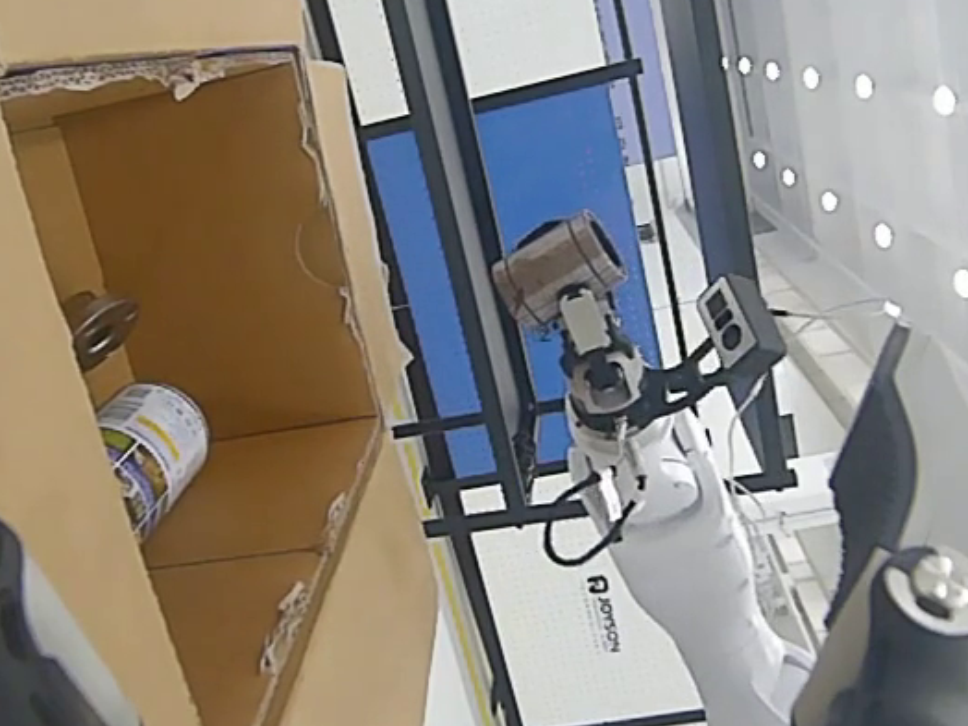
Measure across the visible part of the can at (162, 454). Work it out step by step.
True size ~ 6.5 cm
Edges: (138, 382), (177, 498)
Size in the image = sqrt((177 - 138)**2 + (498 - 382)**2) = 122 px
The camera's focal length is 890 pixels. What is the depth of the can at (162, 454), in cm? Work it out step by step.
Depth = focal length * true size / size in the image = 890 * 6.5 / 122 = 47.4 cm
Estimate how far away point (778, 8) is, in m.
6.510
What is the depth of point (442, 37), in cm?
126.5
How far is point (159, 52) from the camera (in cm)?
29.3
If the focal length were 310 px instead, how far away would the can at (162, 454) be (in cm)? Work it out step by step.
Depth = focal length * true size / size in the image = 310 * 6.5 / 122 = 16.5 cm
